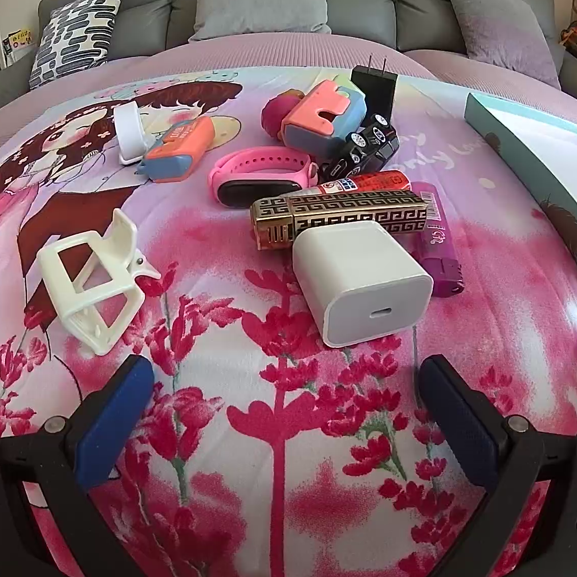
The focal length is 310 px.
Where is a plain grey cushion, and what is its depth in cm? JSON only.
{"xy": [242, 4], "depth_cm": 63.7}
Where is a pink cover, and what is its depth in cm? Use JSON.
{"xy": [245, 50], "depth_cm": 50.2}
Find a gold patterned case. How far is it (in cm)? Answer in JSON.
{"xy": [279, 218], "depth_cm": 12.5}
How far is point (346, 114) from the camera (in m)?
0.179
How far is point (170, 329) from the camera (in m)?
0.116
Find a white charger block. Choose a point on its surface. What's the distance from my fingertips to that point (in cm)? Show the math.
Where the fingertips would meet: pixel (284, 350), depth ~ 13.1 cm
White charger block: pixel (366, 289), depth ~ 9.6 cm
Forward = object depth - fingertip depth = 9.6 - 13.1 = -3.5 cm
Right of the fingertips ~ 2.6 cm
Down from the fingertips ~ -2.8 cm
Straight-line distance = sqrt(forward**2 + right**2 + down**2) = sqrt((-3.5)**2 + 2.6**2 + (-2.8)**2) = 5.2 cm
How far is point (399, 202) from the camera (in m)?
0.133
